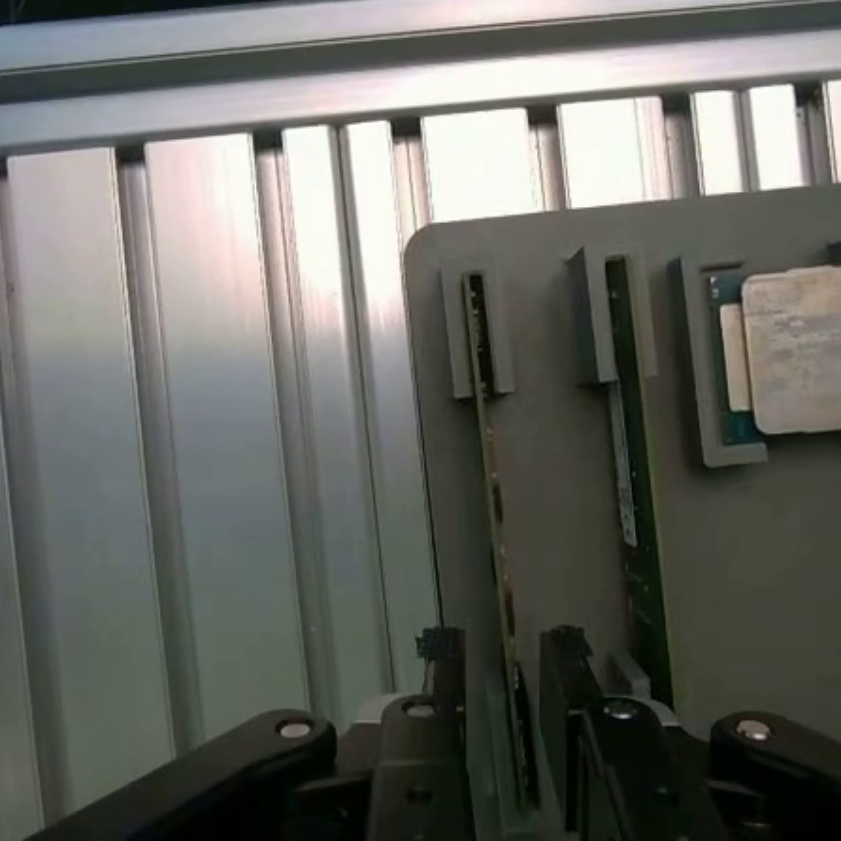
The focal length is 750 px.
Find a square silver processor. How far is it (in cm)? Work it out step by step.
Pixel: (824, 370)
Edge pixels: (816, 269), (832, 430)
Size in pixels = sqrt((832 - 816)^2 + (430 - 269)^2) = 162 px
Actual size: about 4.3 cm
Depth = focal length * actual size / size in pixels = 750 * 4.3 / 162 = 19.9 cm
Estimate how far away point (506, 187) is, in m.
0.215
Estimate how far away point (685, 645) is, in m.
0.206
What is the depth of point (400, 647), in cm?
21.2
